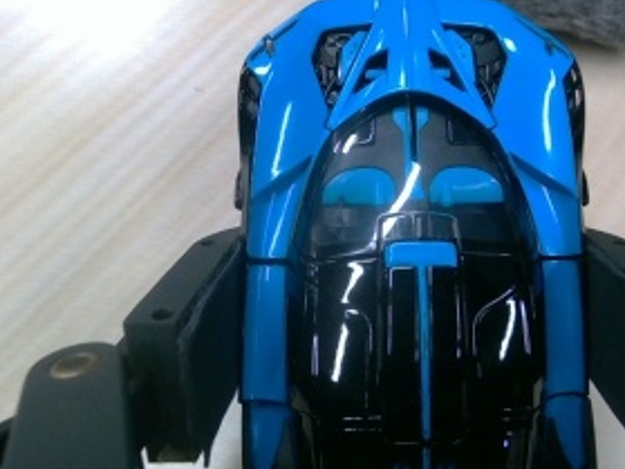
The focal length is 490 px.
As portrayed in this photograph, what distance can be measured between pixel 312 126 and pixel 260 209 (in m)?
0.017

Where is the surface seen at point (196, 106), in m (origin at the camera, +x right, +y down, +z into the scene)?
(-0.035, -0.039, 0.150)

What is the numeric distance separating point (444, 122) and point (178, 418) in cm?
6.3

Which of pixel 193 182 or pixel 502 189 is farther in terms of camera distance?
pixel 193 182

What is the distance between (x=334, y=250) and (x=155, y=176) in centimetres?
8.1

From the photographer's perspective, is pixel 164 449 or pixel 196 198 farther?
pixel 196 198

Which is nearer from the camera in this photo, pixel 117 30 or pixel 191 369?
pixel 191 369

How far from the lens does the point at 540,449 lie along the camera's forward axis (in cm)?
7.2

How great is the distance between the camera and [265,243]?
83mm

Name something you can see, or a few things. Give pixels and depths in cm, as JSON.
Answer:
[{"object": "blue toy car", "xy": [413, 254], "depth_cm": 7.6}]

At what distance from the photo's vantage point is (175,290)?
0.073 m

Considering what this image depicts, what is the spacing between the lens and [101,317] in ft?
0.427

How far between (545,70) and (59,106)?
13.7 centimetres

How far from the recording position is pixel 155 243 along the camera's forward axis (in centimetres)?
13.6

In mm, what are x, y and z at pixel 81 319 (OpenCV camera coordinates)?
(-58, 22, 130)

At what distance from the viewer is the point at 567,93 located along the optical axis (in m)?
0.085

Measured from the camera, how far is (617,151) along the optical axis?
135mm

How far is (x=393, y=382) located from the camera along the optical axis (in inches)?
2.88
